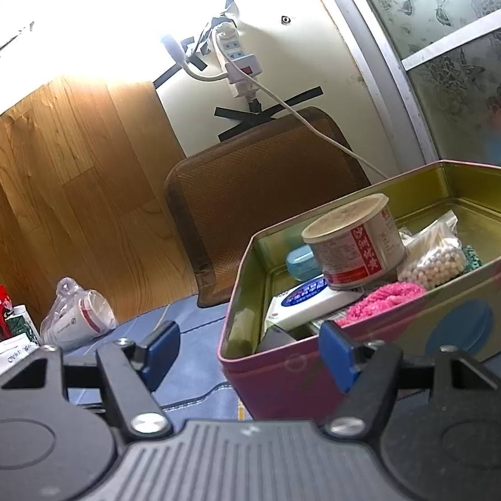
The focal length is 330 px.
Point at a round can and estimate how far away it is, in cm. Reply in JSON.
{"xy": [355, 241], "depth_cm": 26.7}
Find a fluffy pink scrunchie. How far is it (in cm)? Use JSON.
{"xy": [392, 294], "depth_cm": 21.5}
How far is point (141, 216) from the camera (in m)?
0.668
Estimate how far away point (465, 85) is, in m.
0.430
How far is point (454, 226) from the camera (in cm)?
27.8
